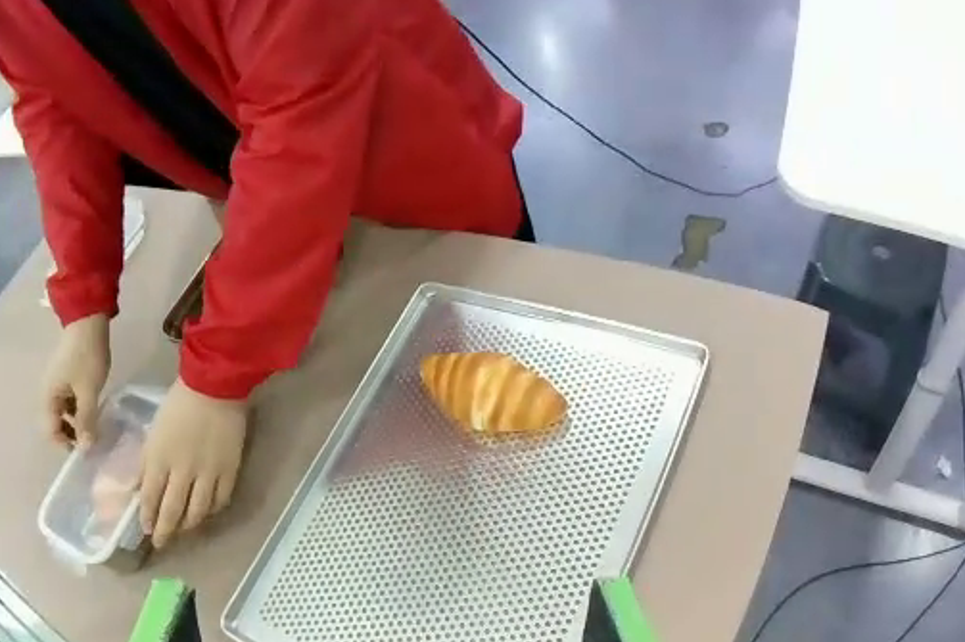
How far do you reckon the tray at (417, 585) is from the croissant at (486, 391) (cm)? Roughly 17.4 cm in a straight line.
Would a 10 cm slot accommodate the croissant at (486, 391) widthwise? Yes.
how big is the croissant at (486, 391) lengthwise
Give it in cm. It's 11.8 cm long.
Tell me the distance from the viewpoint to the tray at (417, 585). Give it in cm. I'd estimate 56.6 cm.
